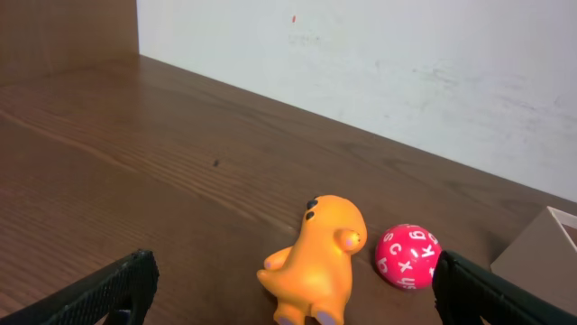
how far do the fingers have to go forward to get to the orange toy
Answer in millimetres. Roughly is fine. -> 91
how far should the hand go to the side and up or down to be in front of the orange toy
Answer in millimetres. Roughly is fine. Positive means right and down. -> 13, 101
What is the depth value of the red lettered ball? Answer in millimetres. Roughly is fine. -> 281
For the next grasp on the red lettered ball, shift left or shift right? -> right
